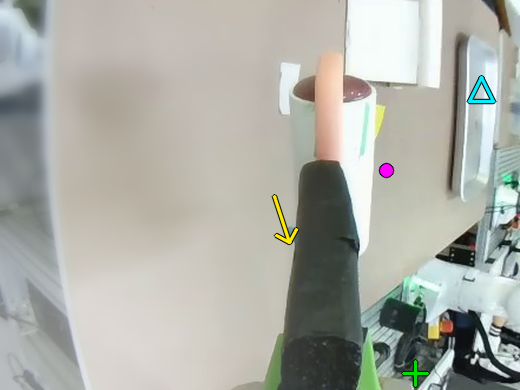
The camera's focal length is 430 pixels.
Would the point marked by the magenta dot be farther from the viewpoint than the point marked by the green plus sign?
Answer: No
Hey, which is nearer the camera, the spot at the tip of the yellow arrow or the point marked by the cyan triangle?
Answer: The spot at the tip of the yellow arrow
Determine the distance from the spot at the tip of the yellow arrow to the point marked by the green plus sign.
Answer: ~106.3 cm
